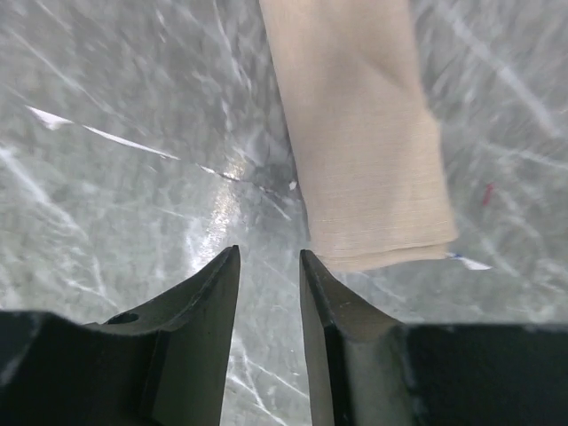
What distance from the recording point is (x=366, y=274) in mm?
244

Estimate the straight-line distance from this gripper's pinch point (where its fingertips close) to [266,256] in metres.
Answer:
0.09

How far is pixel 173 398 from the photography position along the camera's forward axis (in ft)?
0.22

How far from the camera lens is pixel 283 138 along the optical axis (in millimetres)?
224

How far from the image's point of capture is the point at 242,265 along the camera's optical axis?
0.796 ft

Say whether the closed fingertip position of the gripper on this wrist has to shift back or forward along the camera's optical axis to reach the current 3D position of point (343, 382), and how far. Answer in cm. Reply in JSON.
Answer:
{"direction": "back", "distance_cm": 9.5}

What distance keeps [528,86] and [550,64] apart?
1.7cm

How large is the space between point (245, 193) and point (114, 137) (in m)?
0.09

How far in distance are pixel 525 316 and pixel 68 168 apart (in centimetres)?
33.7

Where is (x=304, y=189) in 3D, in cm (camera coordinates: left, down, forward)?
(-1.4, -1.7, 22.6)

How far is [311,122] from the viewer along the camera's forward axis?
205 mm

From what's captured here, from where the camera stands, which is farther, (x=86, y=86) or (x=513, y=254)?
(x=513, y=254)

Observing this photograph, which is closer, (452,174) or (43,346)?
(43,346)

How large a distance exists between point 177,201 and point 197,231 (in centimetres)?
2.4

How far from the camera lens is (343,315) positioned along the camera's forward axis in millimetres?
79

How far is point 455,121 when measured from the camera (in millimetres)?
221

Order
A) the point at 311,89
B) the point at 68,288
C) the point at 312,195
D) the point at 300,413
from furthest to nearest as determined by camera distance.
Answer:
the point at 300,413, the point at 68,288, the point at 312,195, the point at 311,89

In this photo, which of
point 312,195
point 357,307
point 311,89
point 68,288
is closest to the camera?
point 357,307

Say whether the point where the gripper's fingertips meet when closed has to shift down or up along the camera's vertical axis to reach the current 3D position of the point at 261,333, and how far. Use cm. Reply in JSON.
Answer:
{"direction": "down", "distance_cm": 6.9}

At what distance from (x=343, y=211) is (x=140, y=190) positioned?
0.14 m

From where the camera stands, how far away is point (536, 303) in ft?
0.82

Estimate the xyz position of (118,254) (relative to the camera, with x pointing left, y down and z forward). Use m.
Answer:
(0.115, 0.027, 0.241)

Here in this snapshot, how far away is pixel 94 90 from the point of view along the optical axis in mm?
218

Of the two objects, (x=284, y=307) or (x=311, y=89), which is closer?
(x=311, y=89)

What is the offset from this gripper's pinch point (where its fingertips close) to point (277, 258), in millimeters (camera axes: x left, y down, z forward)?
(-2, 12, 92)

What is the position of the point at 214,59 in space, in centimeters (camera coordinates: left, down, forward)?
(4.2, -9.6, 21.4)

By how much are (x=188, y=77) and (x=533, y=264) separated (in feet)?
0.88
